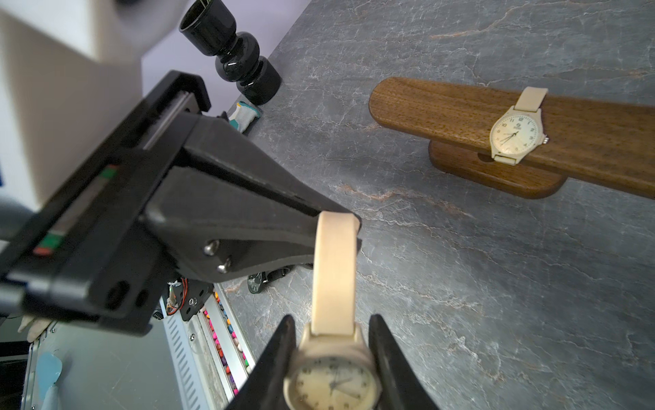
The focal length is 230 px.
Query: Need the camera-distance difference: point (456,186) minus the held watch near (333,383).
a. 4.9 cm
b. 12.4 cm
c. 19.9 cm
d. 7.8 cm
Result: c
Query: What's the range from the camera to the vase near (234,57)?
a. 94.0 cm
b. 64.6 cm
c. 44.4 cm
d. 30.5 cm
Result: c
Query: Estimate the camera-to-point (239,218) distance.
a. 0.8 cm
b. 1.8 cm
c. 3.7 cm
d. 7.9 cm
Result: d
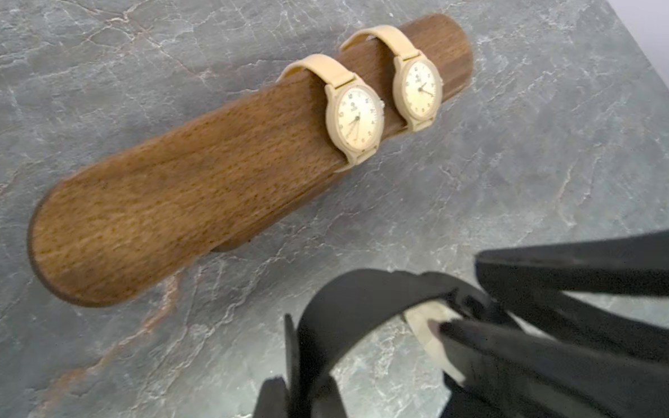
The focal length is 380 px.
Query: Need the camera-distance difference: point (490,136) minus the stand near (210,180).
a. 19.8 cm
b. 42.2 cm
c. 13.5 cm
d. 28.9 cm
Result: a
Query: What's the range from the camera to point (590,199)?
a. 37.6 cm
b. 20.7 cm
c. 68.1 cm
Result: a
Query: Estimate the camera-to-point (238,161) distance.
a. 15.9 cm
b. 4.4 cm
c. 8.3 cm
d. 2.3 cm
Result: a
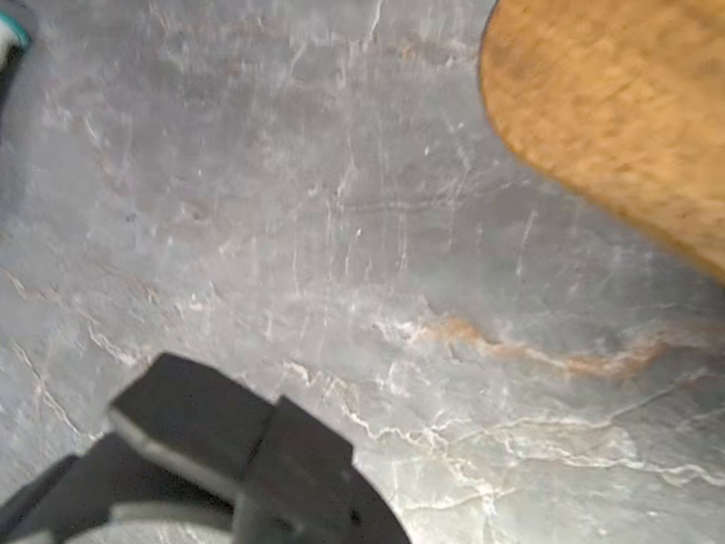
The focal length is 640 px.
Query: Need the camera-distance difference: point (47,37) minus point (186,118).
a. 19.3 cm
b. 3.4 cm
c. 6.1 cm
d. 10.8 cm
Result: c
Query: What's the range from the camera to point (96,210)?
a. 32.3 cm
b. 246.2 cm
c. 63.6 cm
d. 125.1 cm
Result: a
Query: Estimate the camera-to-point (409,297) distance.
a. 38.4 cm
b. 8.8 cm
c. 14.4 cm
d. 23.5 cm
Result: d
